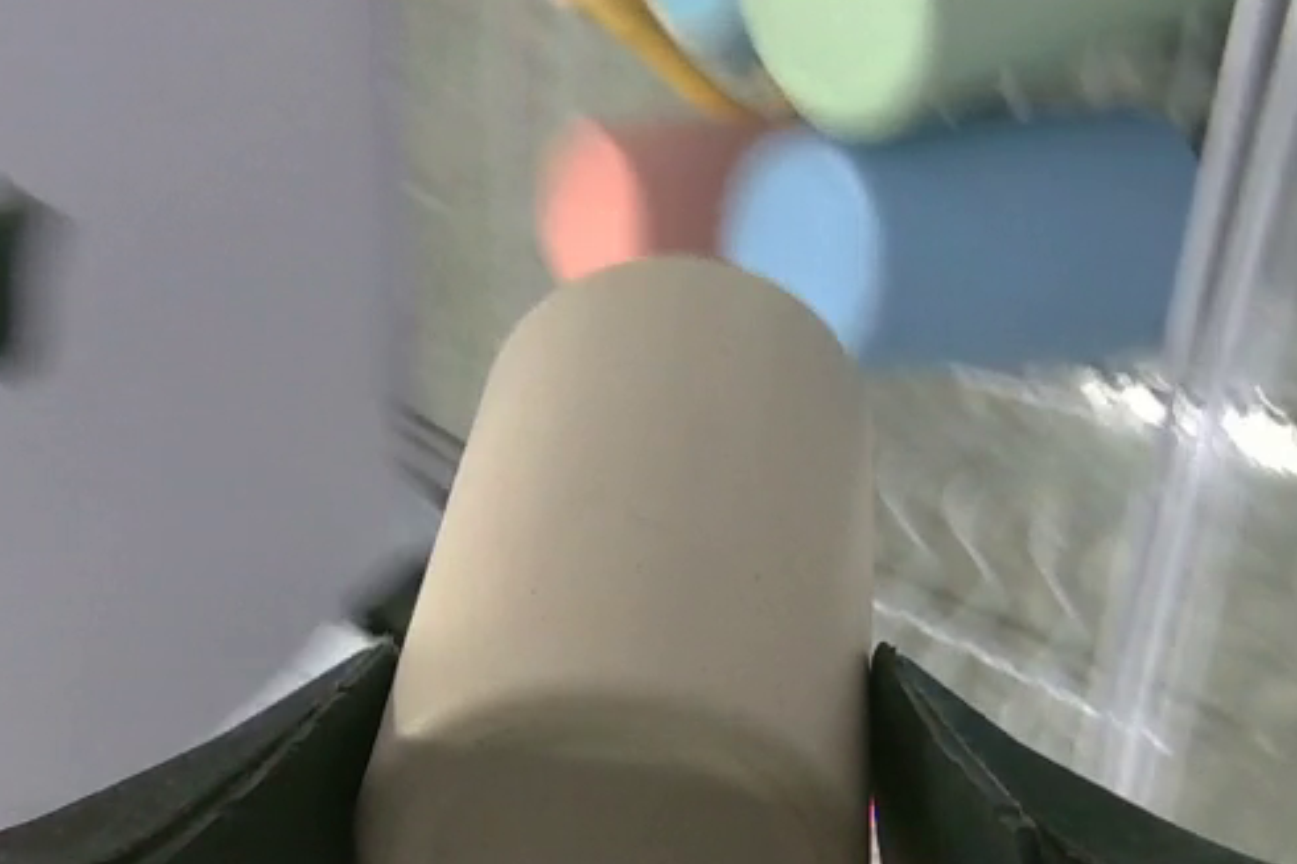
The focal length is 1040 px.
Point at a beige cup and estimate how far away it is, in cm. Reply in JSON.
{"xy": [614, 836], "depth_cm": 11.1}
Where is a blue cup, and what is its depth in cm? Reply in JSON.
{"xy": [997, 241], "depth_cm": 26.7}
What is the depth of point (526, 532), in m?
0.123
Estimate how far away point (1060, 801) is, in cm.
8.8
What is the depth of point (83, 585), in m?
0.772
